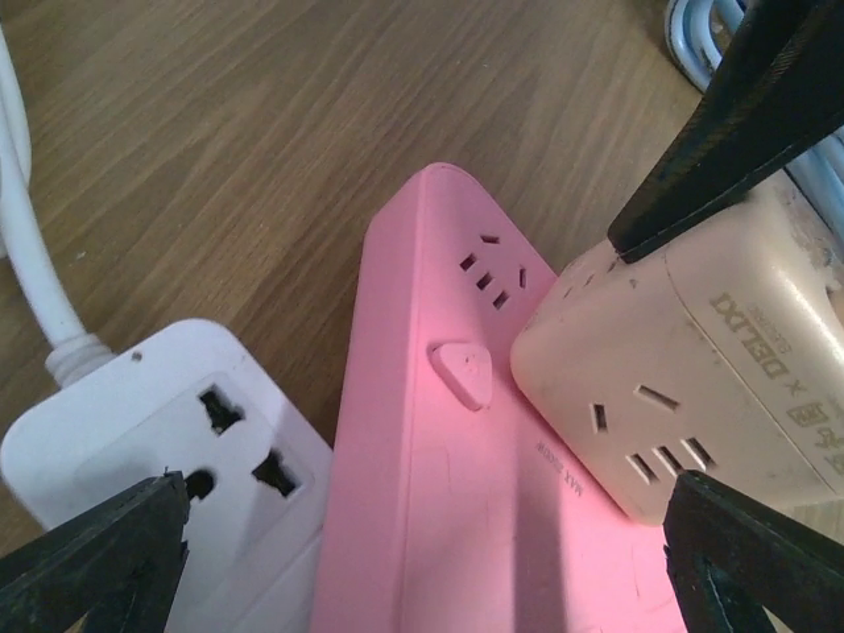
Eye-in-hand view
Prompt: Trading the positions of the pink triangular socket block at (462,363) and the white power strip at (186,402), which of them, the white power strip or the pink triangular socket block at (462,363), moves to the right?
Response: the white power strip

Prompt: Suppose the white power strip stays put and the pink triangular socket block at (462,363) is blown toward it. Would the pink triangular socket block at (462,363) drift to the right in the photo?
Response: no

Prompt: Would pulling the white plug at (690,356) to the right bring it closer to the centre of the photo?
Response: no

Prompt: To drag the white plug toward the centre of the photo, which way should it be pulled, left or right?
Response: left

